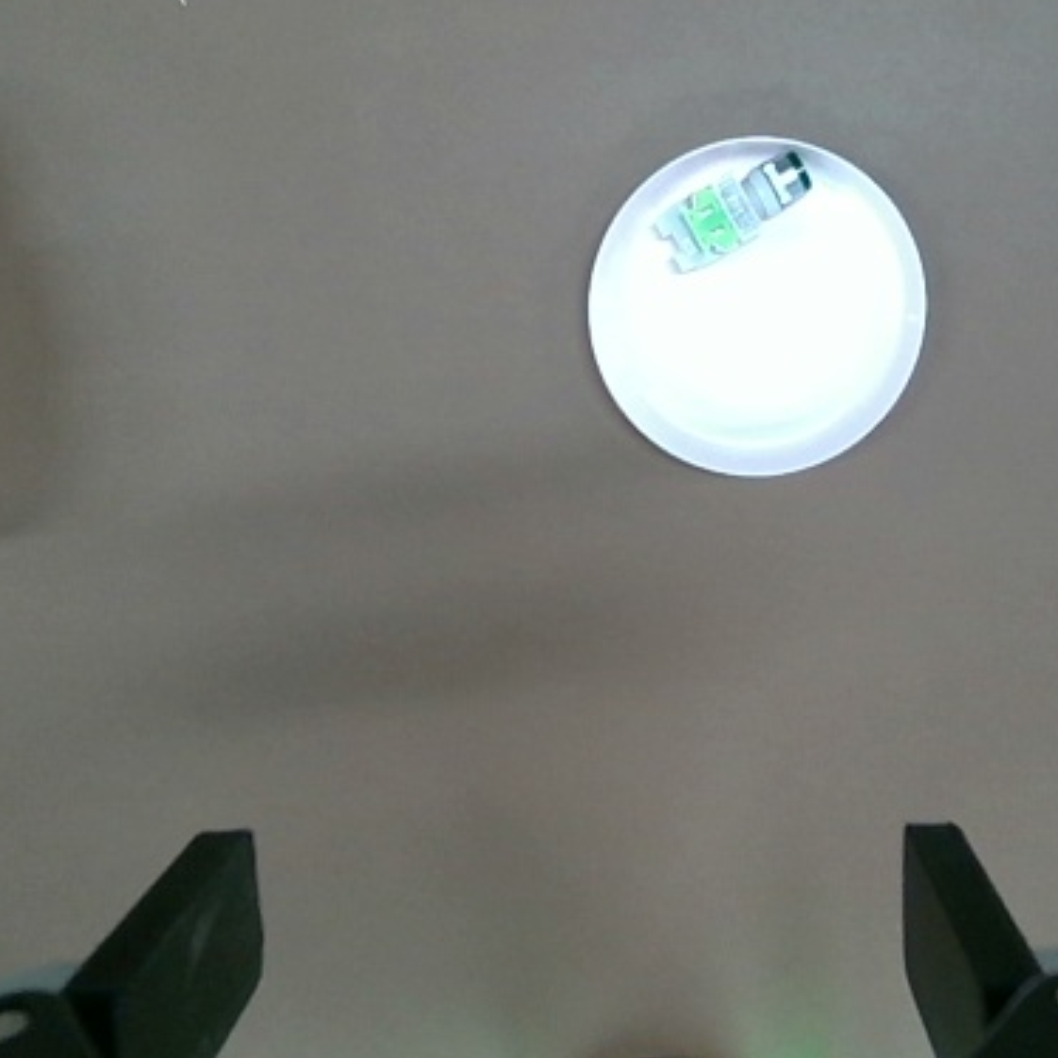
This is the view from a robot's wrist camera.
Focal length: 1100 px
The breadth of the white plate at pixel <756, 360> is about 18.5 cm.
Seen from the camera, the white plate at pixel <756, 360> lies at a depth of 61.8 cm.
